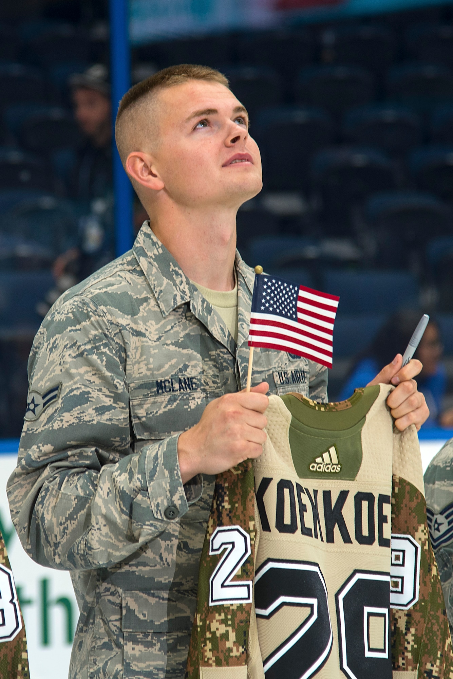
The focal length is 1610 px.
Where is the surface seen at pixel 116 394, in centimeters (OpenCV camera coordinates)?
(-20, 10, 294)

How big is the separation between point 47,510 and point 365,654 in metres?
0.63

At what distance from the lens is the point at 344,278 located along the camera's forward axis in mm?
8852

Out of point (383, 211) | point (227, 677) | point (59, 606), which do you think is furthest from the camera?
point (383, 211)

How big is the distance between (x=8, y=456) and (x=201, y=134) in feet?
5.59

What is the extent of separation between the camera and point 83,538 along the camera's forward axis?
2.69m

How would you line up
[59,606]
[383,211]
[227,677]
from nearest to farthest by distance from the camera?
[227,677] < [59,606] < [383,211]

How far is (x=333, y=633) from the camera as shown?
287cm

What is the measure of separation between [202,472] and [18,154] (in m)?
6.67

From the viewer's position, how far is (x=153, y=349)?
3076 millimetres

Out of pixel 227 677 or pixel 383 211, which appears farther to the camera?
pixel 383 211

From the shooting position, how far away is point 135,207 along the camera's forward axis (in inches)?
296

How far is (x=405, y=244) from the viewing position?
9.83 m

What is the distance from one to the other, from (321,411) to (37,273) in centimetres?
500

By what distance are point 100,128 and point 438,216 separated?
297cm

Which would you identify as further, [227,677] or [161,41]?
[161,41]

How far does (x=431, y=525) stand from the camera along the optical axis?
3449 millimetres

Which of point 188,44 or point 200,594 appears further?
point 188,44

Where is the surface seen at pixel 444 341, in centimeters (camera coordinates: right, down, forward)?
(109, 1, 805)

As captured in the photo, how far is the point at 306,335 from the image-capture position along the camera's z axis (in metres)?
3.05

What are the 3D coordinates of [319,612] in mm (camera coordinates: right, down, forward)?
(162, 475, 2809)

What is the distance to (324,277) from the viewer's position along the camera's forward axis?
885 centimetres

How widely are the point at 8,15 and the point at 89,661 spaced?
28.1 ft
